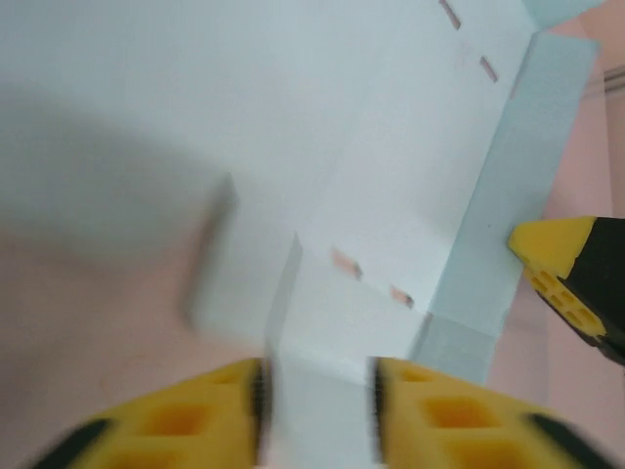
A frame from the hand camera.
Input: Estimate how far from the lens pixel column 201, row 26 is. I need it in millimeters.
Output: Approximately 136 millimetres.
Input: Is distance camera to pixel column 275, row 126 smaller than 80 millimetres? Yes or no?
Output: No.
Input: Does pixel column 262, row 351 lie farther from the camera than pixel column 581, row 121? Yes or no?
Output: No.
